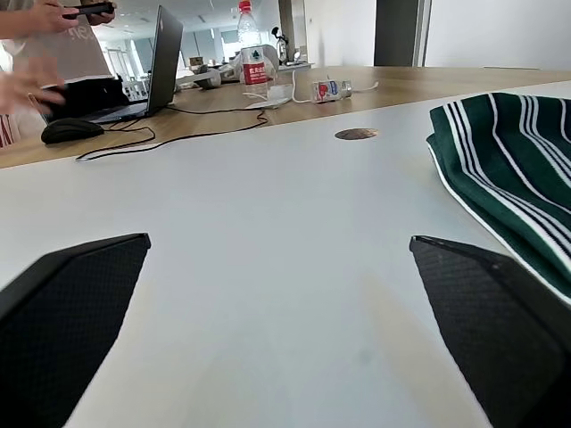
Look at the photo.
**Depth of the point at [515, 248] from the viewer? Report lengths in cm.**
Somewhere near 12.9 cm.

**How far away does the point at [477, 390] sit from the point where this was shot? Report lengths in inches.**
2.4 in, roughly.

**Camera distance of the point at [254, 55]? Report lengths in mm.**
It's about 700 mm away.

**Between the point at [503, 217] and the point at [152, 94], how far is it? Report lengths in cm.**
My estimate is 73.7 cm.

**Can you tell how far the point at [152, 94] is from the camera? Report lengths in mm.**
About 648 mm from the camera.

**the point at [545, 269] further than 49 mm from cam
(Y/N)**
Y.

